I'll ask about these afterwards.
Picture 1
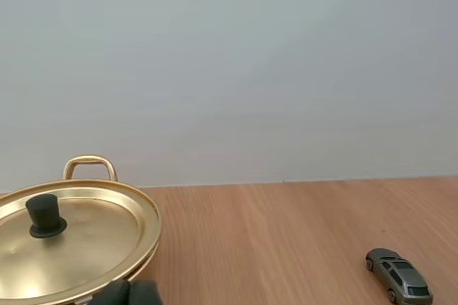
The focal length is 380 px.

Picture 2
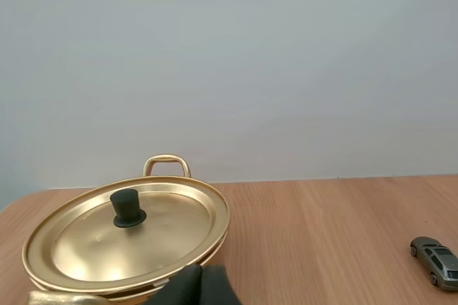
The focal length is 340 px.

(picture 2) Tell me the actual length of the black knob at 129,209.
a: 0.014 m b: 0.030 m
b
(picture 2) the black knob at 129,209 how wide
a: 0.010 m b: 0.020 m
b
